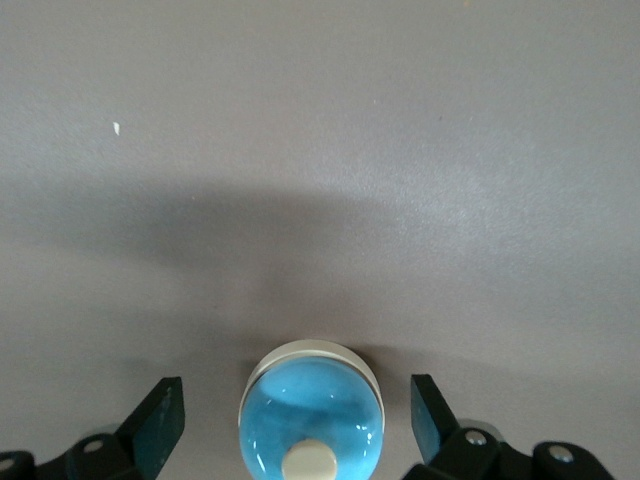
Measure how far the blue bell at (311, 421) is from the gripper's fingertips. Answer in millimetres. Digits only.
25
